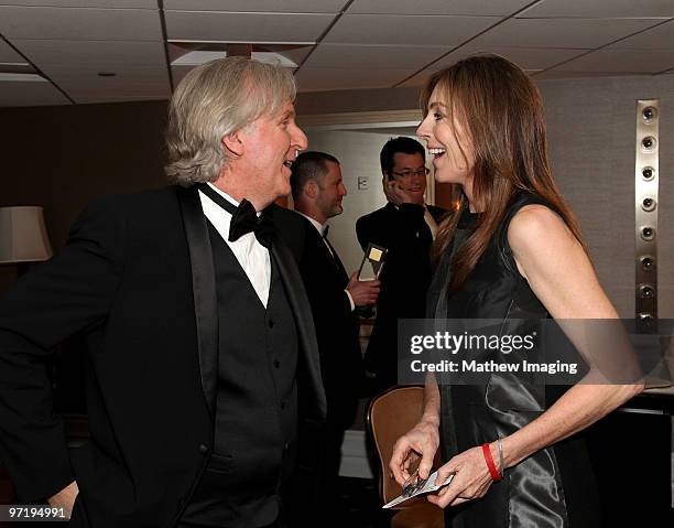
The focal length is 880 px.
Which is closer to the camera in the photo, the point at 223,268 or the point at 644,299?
the point at 223,268

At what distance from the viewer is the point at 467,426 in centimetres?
167

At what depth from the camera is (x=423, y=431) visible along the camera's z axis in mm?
1794

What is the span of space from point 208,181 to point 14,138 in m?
7.39

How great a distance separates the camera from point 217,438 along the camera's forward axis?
5.44 feet

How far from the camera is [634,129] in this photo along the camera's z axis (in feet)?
19.5

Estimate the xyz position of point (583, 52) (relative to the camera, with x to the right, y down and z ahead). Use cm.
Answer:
(139, -119, 494)

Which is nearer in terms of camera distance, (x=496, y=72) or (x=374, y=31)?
(x=496, y=72)

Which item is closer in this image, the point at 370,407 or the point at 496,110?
the point at 496,110

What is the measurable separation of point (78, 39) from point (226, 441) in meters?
3.37

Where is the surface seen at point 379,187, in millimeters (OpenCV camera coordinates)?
(381, -682, 7867)

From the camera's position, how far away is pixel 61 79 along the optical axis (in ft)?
20.1

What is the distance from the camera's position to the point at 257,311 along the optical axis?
175cm

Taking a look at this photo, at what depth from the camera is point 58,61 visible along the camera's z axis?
17.2 feet

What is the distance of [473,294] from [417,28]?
2.86 m

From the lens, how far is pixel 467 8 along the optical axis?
381 cm

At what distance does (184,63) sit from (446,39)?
5.37 feet

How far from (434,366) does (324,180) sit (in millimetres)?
3246

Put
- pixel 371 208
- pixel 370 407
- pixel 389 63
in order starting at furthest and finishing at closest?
pixel 371 208
pixel 389 63
pixel 370 407

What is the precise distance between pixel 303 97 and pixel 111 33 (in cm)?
332

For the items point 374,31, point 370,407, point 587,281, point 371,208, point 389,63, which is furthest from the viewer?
point 371,208

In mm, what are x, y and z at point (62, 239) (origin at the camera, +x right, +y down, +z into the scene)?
(-2715, -239, 8656)

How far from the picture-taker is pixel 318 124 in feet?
24.3
